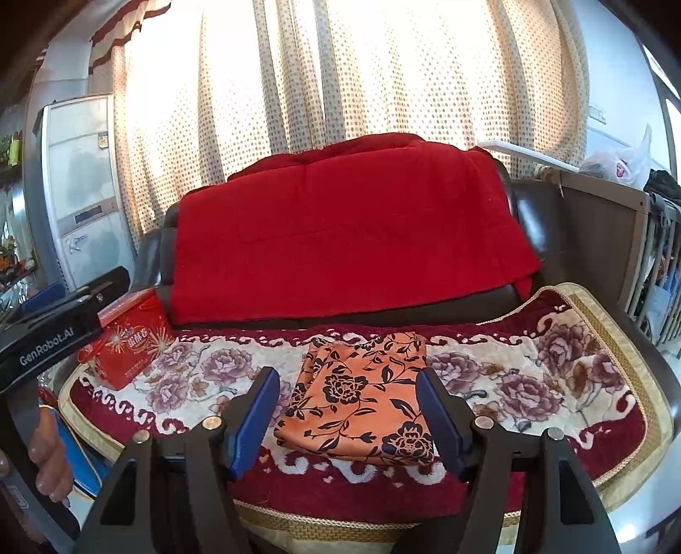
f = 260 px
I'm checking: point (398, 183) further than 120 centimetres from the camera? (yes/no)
no
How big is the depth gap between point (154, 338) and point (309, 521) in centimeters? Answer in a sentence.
From the viewpoint, point (154, 338) is farther than point (309, 521) by approximately 38.0 centimetres.
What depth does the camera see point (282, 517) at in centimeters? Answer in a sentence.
The depth of point (282, 517) is 27.1 centimetres.
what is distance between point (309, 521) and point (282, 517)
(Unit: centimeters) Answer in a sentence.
As the crow flies, point (309, 521) to point (282, 517) is 4.0 centimetres.
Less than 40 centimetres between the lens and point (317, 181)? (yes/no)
no
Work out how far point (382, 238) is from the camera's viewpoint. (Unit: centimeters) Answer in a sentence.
From the lens, point (382, 238) is about 69.4 centimetres away.
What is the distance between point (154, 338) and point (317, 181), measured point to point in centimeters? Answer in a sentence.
The 3D distance between point (154, 338) and point (317, 181) comes to 70.3 centimetres.
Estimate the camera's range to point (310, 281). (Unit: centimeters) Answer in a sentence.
The range from the camera to point (310, 281) is 72.8 centimetres.
